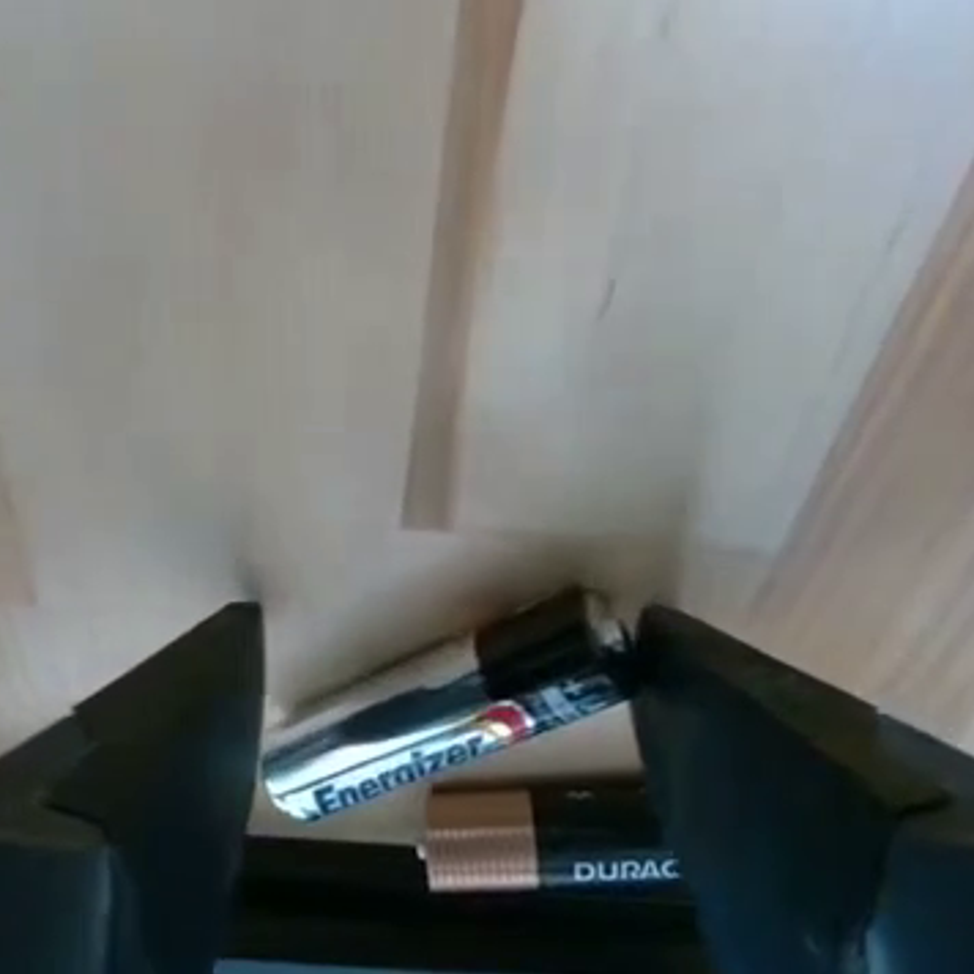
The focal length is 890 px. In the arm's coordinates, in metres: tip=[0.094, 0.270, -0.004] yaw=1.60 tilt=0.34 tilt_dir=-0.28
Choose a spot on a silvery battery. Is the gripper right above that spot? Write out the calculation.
Silvery battery: pixel (512, 679)
Where the gripper would land: (440, 642)
Offset right in the image ≈ 0.009 m
Offset up in the image ≈ 0.002 m
Image right, in the arm's axes = (cos(yaw), sin(yaw)) = (cos(1.60), sin(1.60)) = (-0.029, 1.000)
Image up, in the arm's axes = (-sin(yaw), cos(yaw)) = (-1.000, -0.029)
Move = offset right × image right + offset up × image up = 0.009 × (-0.029, 1.000) + 0.002 × (-1.000, -0.029) = (-0.002, 0.009) m
Goal = tip + move = (0.094, 0.270) + (-0.002, 0.009) = (0.092, 0.279) m
Length of the move = √((-0.002)² + 0.009²) = 0.009 m
Lined up (within 0.02 m)? 0.009 < 0.02, so yes
